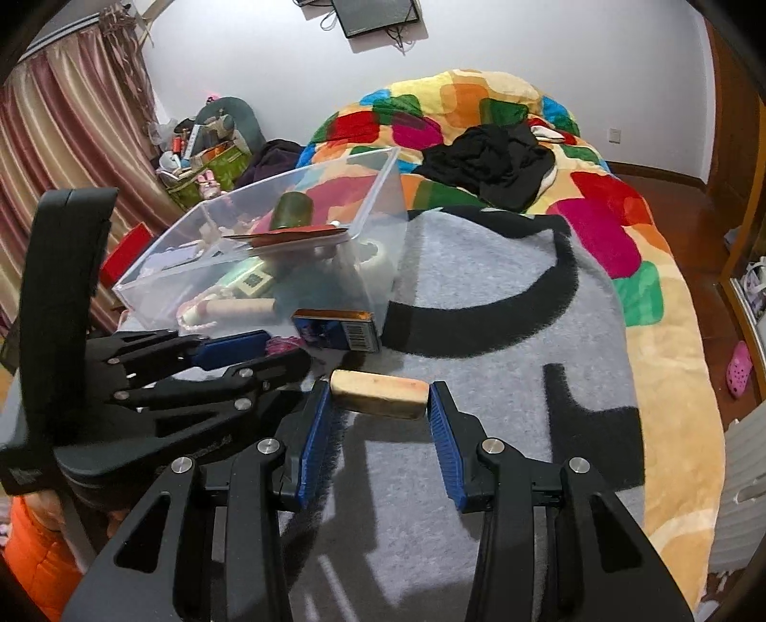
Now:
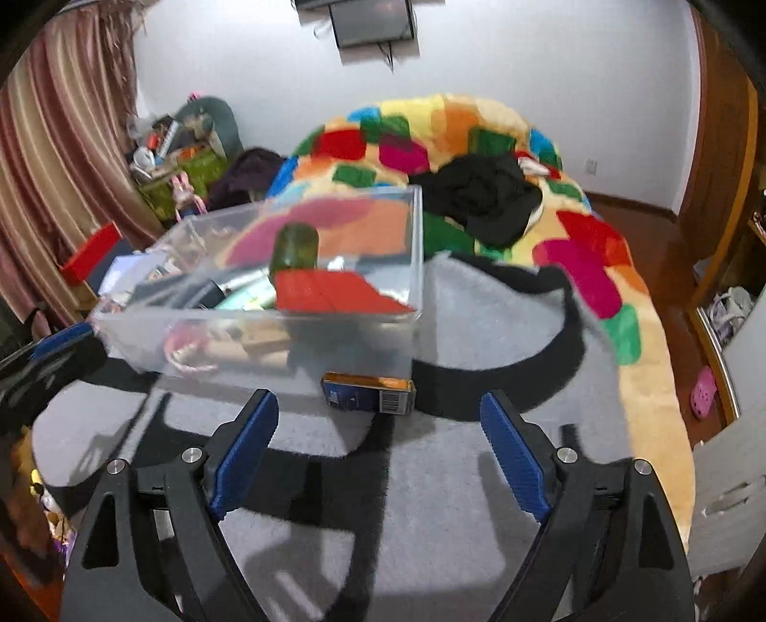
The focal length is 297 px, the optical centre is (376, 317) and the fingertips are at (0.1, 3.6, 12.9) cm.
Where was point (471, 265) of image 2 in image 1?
[460, 215]
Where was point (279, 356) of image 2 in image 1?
[267, 305]
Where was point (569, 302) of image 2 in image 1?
[560, 242]
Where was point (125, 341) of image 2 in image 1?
[146, 314]
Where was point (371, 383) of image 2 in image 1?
[334, 315]
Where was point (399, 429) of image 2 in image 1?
[368, 366]
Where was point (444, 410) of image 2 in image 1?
[414, 346]
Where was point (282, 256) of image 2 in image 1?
[278, 221]
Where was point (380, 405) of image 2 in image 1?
[348, 342]
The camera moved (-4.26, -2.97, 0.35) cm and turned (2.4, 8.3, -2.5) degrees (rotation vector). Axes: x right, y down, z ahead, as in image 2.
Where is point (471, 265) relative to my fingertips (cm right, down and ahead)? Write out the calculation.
Match in image 1: (460, 215)
Lens distortion: small
With the camera's turn undone = (460, 215) rotated by (-2.4, -8.3, 2.5) degrees = (418, 234)
Shift in x = 418 - 471 = -53 px
Pixels from centre = 418 - 376 = 42 px
Depth = (focal length * move right - pixels from centre * move ahead) / shift = (297 * (-4.26) - 42 * 0.35) / (-53) = (-1265.22 - 14.7) / (-53) = -1279.92 / (-53) = 24.1 cm
Right of the camera ~ 8.1 cm
Down from the camera ~ -4.5 cm
From the fingertips = (right, down, depth) - fingertips = (8.1, -4.5, 24.1) - (0.1, 3.6, 12.9) = (8.0, -8.1, 11.2) cm
Would closing now pinch that exact spot? no
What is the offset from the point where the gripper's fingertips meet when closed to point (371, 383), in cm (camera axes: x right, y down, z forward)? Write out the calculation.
Match in image 1: (334, 315)
Lens distortion: small
With the camera's turn undone = (334, 315) rotated by (-2.4, -8.3, 2.5) degrees = (289, 325)
Shift in x = 289 - 371 = -82 px
Pixels from centre = 289 - 376 = -87 px
Depth = (focal length * move right - pixels from centre * move ahead) / shift = (297 * (-4.26) - (-87) * 0.35) / (-82) = (-1265.22 - (-30.45)) / (-82) = -1234.77 / (-82) = 15.1 cm
Right of the camera = (x - centre x) * depth / focal length = (371 - 376) * 15.1 / 297 = -0.3 cm
Down from the camera = (y - centre y) * depth / focal length = (383 - 317) * 15.1 / 297 = 3.4 cm
From the fingertips = (right, down, depth) - fingertips = (-0.3, 3.4, 15.1) - (0.1, 3.6, 12.9) = (-0.4, -0.2, 2.2) cm
Would closing now pinch that exact spot? no
